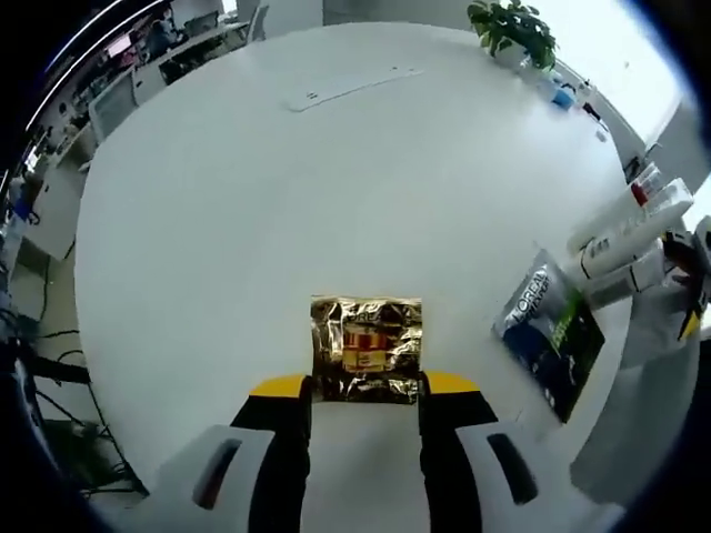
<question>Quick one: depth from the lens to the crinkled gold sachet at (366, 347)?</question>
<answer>Approximately 120 mm.</answer>
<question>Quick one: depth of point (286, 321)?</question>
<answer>Approximately 165 mm.</answer>
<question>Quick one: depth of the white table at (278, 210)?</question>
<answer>Approximately 198 mm.</answer>
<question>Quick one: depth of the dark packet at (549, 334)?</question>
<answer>Approximately 162 mm.</answer>
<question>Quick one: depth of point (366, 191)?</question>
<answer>Approximately 208 mm.</answer>
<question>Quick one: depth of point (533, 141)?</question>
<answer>Approximately 276 mm.</answer>
